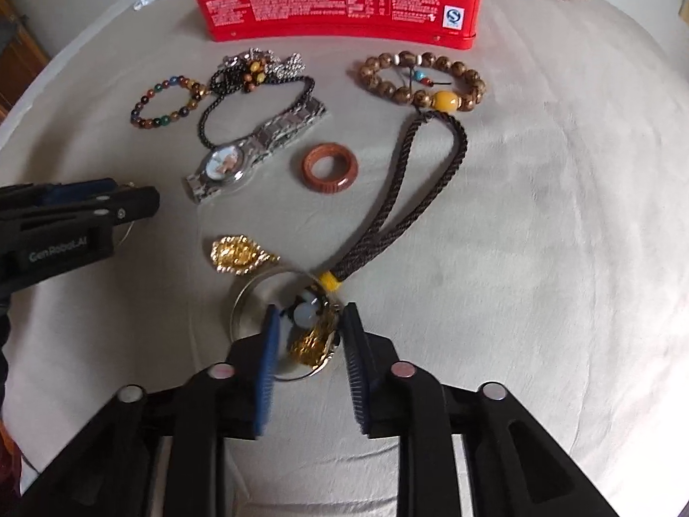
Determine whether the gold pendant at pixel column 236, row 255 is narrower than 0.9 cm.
no

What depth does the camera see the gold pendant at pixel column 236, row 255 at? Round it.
14 cm

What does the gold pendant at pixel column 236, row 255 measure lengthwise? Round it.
3 cm

